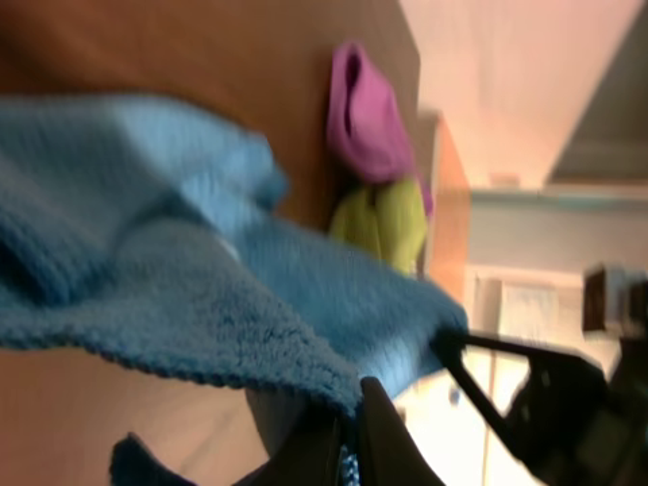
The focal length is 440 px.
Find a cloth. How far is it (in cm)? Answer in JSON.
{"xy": [367, 139], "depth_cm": 50.8}
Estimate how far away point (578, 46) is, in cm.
80.7
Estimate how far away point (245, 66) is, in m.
0.315
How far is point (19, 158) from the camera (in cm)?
16.2
